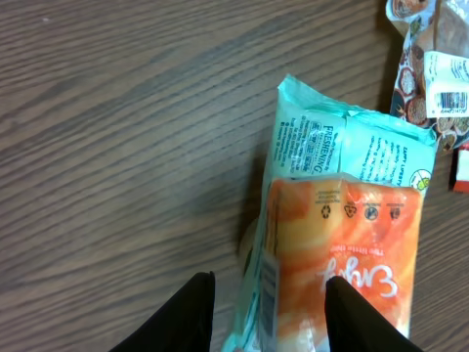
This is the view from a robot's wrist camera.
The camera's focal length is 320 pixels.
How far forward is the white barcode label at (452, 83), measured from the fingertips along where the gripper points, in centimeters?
Around 16.1 centimeters
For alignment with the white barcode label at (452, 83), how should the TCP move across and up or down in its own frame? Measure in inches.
5.0 inches to the right, then 1.4 inches up
